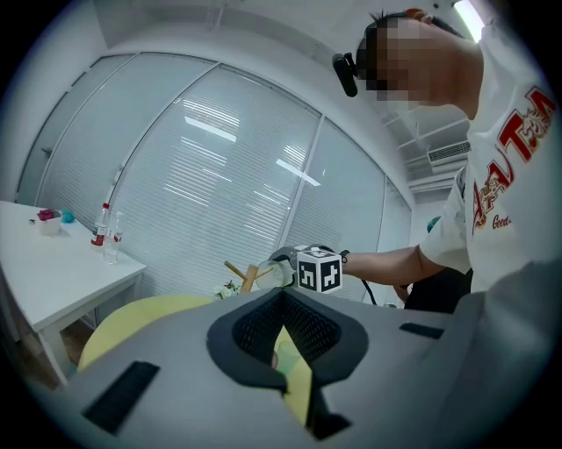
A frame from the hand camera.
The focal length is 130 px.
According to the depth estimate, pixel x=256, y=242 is 77 centimeters from the camera.
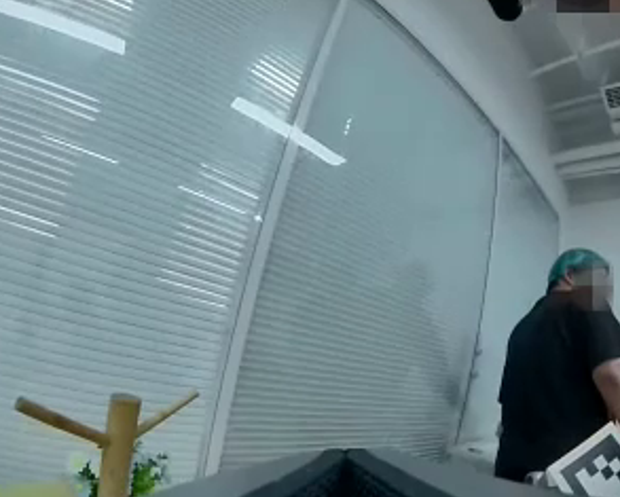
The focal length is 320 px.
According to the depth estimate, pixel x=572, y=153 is 191 centimeters from the camera.
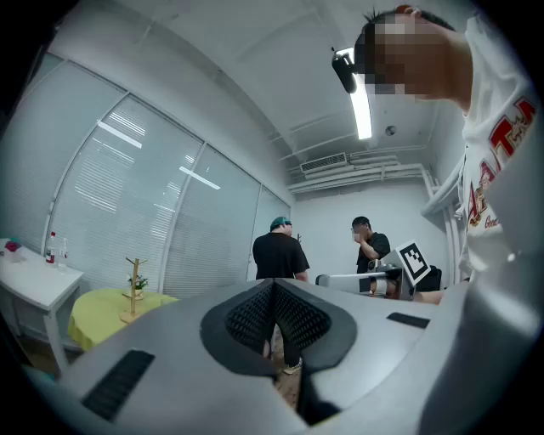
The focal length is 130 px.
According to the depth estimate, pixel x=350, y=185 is 251 centimeters from the camera.
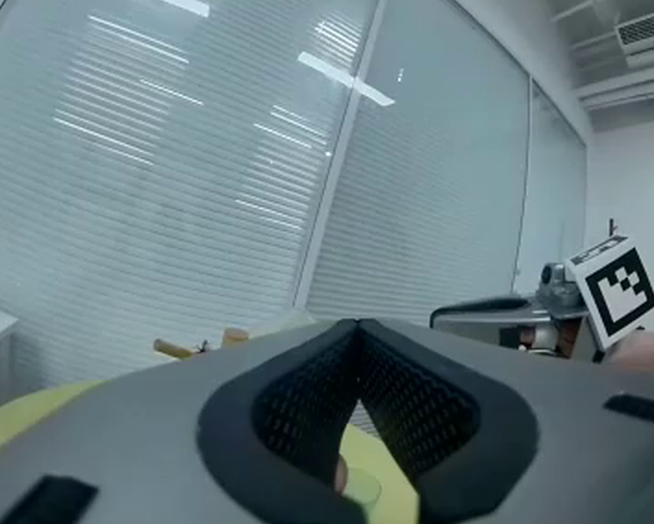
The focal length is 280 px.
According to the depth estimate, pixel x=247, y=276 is 74 centimeters from the camera.
